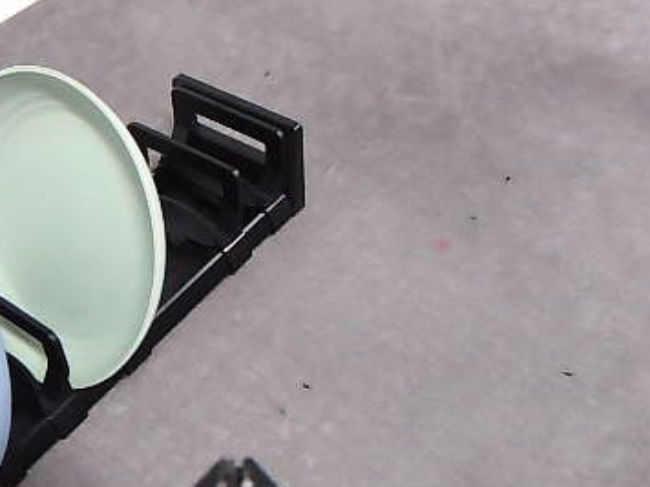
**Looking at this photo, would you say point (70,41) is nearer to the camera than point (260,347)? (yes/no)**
no

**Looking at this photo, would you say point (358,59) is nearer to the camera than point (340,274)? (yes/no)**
no

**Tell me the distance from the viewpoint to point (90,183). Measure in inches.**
19.6

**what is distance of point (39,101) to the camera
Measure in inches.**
19.6

